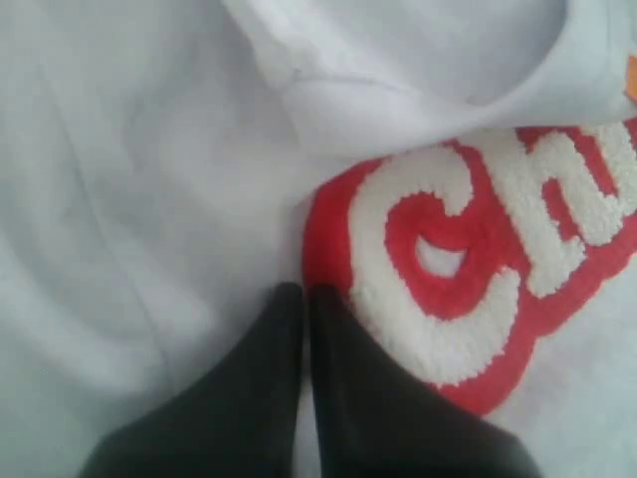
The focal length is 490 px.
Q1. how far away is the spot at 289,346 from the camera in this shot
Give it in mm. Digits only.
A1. 88

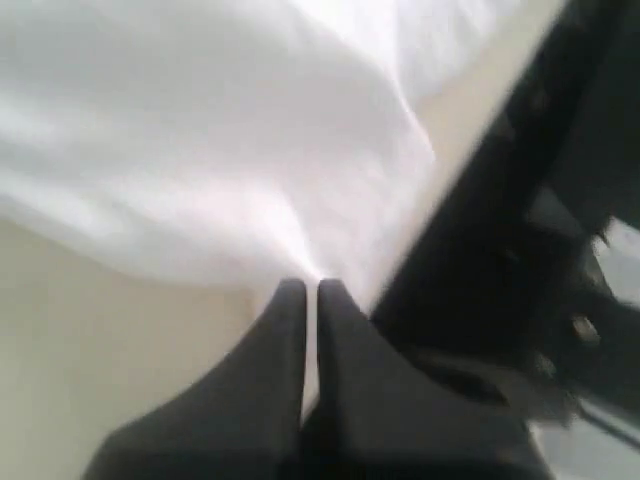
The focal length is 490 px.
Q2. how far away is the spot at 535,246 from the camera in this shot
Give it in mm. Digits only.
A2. 279

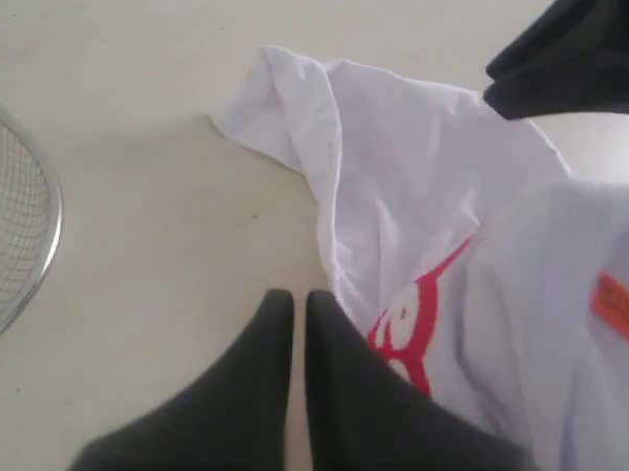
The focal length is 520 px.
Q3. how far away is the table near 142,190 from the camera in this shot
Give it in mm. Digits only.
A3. 356

